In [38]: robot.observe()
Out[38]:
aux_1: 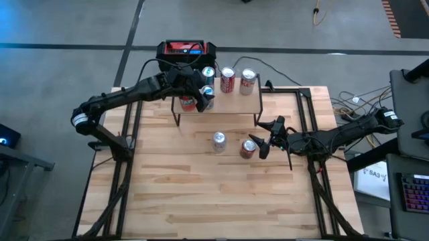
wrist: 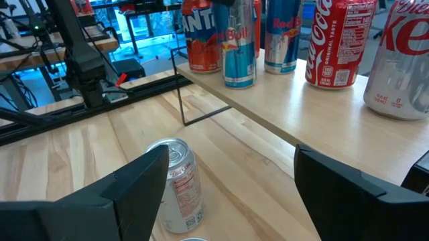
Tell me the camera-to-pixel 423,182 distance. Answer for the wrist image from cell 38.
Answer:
13.8cm
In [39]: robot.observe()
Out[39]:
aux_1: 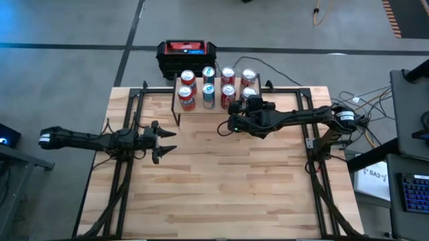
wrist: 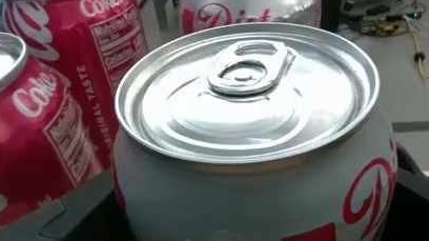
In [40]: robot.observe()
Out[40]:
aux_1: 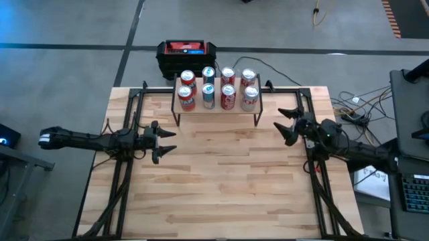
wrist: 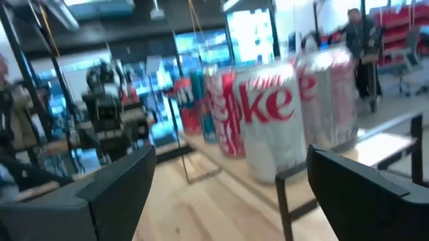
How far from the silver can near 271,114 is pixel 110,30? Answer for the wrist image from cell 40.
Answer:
339.8cm
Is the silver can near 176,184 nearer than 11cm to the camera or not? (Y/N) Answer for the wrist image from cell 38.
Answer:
N
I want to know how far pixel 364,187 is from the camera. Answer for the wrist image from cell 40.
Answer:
7.4cm
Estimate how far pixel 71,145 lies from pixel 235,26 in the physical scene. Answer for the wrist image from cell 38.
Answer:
46.0cm
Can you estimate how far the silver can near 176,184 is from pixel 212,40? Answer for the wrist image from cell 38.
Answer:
23.4cm
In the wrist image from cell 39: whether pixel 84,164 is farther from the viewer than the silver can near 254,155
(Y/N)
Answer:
Y
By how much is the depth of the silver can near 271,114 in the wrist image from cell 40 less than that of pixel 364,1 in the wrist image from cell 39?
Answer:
285.8cm
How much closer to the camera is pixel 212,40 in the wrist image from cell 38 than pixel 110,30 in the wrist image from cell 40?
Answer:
266.5cm
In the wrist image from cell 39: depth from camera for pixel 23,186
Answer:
9.0cm
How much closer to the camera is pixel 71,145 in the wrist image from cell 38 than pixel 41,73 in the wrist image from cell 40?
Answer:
189.1cm
